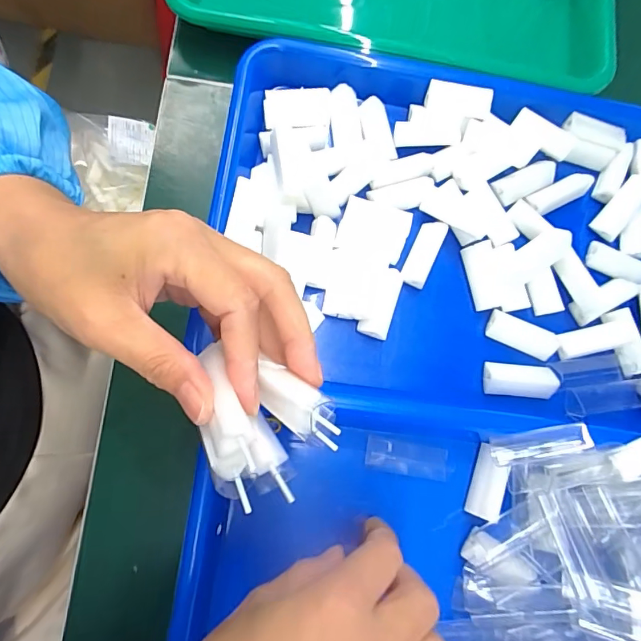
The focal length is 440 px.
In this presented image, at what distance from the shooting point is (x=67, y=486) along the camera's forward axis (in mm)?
335

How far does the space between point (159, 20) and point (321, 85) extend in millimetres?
966

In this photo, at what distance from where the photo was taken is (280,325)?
0.665 feet

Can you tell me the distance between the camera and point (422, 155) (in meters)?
0.32

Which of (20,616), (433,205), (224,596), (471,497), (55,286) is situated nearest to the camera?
(55,286)

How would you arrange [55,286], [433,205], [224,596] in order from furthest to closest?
[433,205]
[224,596]
[55,286]

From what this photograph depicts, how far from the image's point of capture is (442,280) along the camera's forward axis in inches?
12.23

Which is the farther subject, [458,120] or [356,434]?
[458,120]

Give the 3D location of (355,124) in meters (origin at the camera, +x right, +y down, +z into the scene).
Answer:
(0.025, -0.139, 0.312)

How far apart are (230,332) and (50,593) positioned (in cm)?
36.3

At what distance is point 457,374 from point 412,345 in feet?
0.12

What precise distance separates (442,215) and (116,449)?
26.6cm

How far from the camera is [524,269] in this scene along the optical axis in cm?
30.1

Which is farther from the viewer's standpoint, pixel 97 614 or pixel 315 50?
pixel 315 50

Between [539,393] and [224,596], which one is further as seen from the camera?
[539,393]

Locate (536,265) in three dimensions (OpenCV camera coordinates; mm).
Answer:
(148, -38, 300)

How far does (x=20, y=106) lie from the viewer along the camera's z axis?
0.22 metres

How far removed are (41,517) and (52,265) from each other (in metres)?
0.23

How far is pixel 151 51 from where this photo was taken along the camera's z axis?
3.588 feet

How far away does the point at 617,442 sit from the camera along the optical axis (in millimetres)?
269

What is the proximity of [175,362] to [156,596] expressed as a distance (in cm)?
16.4

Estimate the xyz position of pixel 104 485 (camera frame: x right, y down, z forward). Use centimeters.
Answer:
(-13.4, 10.2, 27.3)

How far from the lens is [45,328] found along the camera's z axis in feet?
1.08
